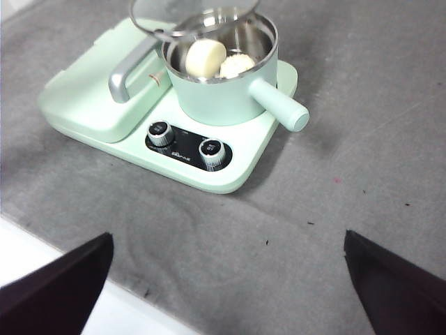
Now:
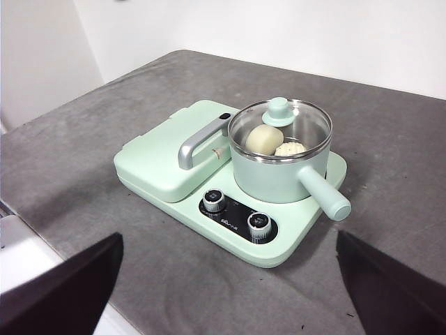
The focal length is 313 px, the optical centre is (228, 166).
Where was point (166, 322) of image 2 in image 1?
[132, 263]
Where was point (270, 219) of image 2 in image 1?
[223, 144]
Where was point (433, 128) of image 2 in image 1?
[383, 21]
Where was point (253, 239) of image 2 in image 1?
[208, 168]
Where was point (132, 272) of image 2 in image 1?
[87, 221]
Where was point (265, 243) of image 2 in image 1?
[221, 170]
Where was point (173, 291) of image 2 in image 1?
[134, 232]
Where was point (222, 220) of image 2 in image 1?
[173, 153]
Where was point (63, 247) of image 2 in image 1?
[5, 208]
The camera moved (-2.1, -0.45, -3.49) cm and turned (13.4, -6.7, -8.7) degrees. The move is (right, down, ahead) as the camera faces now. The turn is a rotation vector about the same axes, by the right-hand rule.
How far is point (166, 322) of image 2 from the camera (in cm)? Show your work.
Same point in image 1: (132, 263)
Lens distortion: small
Without the rotation = (132, 263) rotated by (-13.4, 6.7, 8.7) degrees = (143, 331)
Disparity in x = 143 - 166 = -23 px
Pixels from centre = 143 - 228 = -85 px
Depth = (focal length × move right - pixels from centre × move ahead) / disparity = (313 × (-2.1) - (-85) × (-3.49)) / (-23) = (-657.3 - 296.65) / (-23) = -953.95 / (-23) = 41.5 cm
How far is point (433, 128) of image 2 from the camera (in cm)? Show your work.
Same point in image 1: (383, 21)
Lens distortion: small
Without the rotation = (383, 21) rotated by (-13.4, 6.7, 8.7) degrees = (434, 123)
Disparity in y = 123 - 128 = -5 px, too small to triangulate
Depth by eye ≈ 66.0 cm
